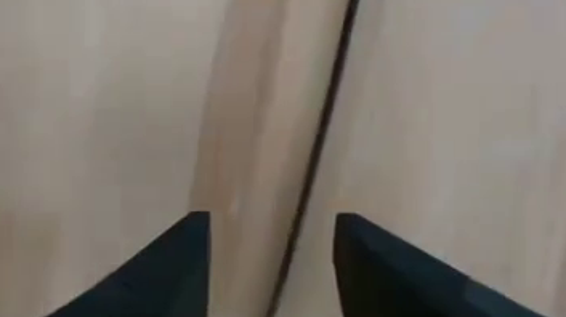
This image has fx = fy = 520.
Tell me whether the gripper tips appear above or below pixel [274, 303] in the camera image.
Above.
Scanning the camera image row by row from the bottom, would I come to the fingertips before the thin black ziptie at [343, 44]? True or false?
True.
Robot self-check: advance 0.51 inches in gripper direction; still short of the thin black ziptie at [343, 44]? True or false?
True.
